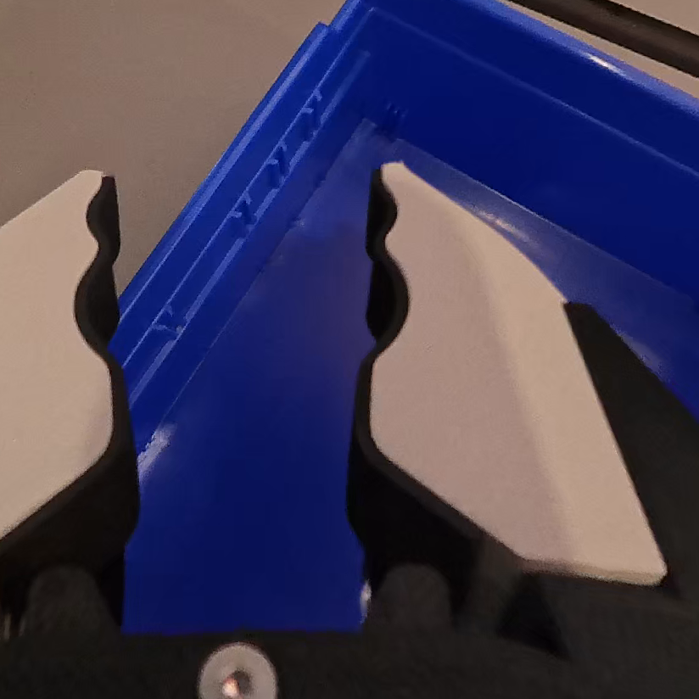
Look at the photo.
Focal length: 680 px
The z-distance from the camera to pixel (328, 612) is 29.2 cm.
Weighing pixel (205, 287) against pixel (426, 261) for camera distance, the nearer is pixel (426, 261).
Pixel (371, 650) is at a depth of 5.9 cm.
